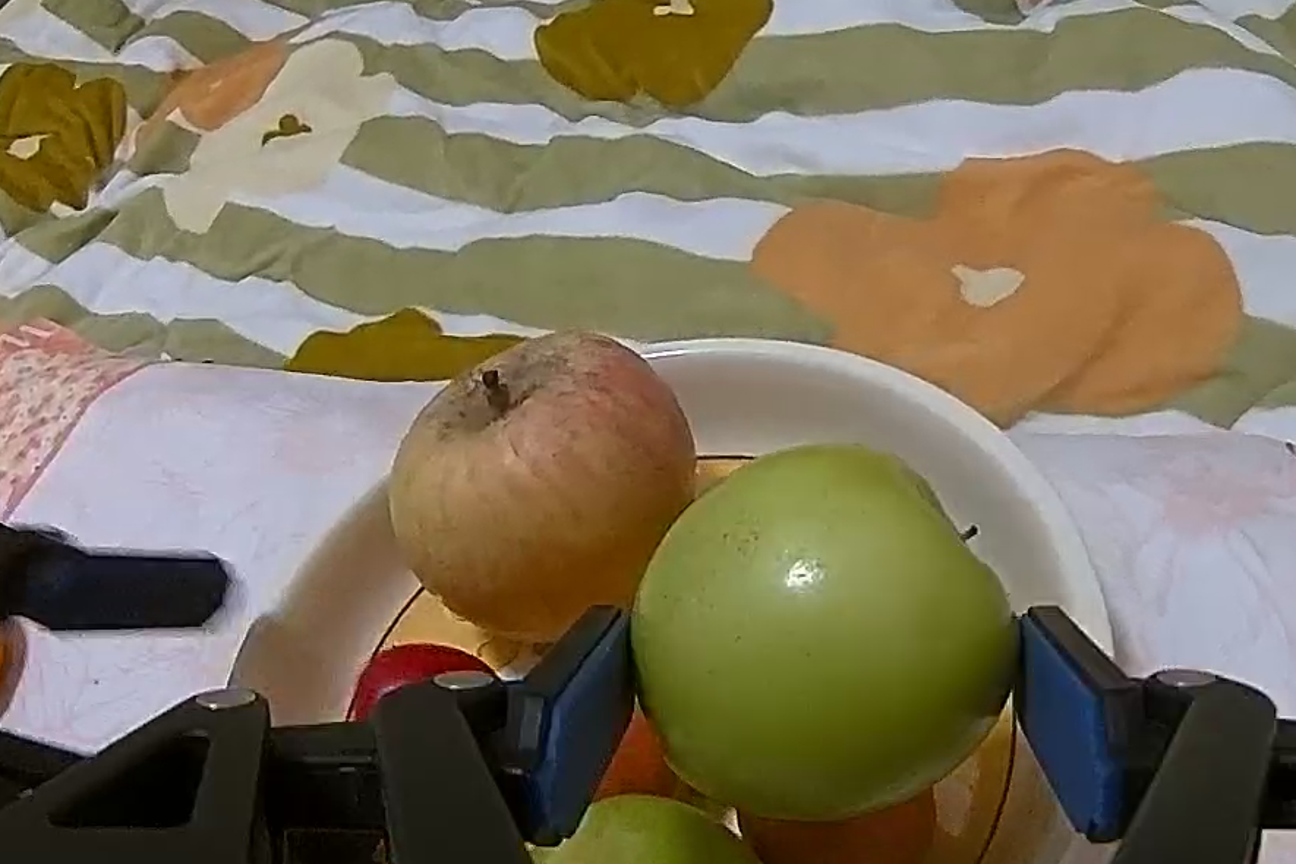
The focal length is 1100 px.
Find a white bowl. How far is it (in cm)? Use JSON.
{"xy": [754, 397], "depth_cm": 29.0}
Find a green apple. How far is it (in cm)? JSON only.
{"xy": [828, 648], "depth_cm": 12.2}
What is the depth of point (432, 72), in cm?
96.0
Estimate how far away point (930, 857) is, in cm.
20.2
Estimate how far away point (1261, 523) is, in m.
0.258
